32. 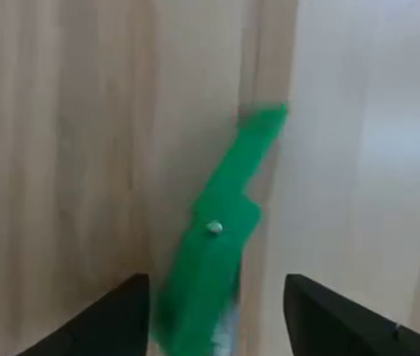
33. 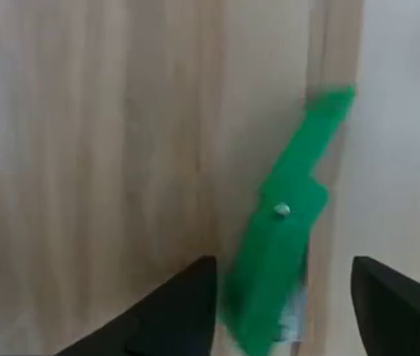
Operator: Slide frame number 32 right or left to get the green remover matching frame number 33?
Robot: right
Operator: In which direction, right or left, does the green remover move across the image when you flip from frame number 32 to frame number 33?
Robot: right
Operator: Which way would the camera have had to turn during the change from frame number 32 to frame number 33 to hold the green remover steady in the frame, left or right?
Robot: right
